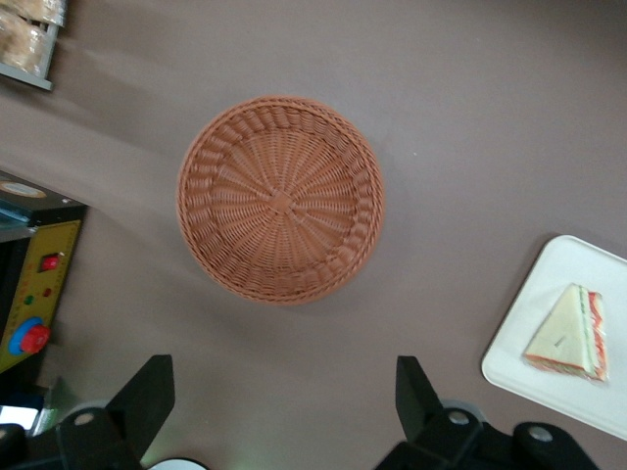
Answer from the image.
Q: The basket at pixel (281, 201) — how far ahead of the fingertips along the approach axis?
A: 0.424 metres.
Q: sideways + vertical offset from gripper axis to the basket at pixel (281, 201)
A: Move the gripper 0.038 metres left and 0.042 metres up.
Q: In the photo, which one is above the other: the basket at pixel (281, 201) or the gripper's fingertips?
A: In the photo, the basket at pixel (281, 201) is above the gripper's fingertips.
